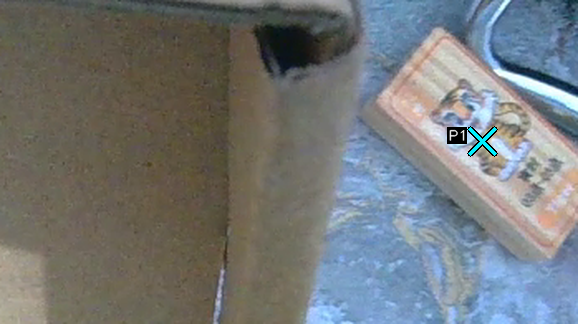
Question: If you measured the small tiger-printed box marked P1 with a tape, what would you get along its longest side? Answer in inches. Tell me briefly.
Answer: 2.4 inches or so.

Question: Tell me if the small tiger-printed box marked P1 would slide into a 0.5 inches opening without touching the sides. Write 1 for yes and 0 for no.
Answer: 0

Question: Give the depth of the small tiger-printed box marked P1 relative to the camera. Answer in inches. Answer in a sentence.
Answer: It's about 6.4 inches away.

